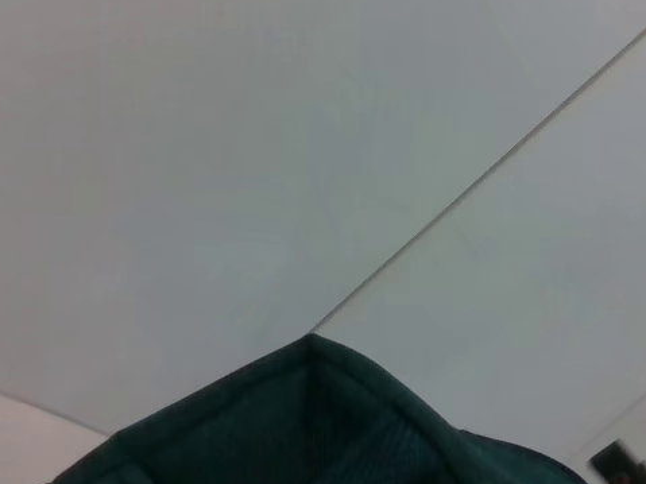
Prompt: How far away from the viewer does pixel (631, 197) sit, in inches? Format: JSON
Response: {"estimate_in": 21.5}

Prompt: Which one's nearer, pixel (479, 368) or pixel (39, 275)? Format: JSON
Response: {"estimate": "pixel (39, 275)"}

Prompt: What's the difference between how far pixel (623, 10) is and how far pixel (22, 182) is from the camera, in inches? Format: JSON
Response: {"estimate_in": 2.9}

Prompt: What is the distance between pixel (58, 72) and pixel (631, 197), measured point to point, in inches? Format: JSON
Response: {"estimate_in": 14.7}

